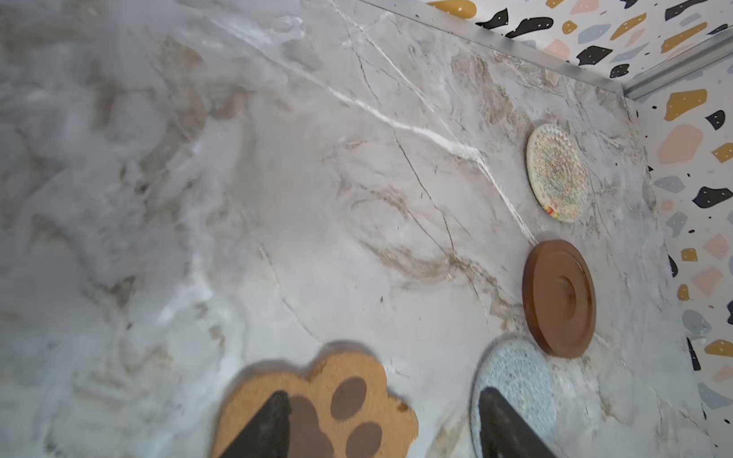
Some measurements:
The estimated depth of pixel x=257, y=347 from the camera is 16.7 cm.
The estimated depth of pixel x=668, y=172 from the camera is 49.6 cm.
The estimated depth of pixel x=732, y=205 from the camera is 43.6 cm.
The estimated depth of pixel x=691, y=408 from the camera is 40.9 cm.
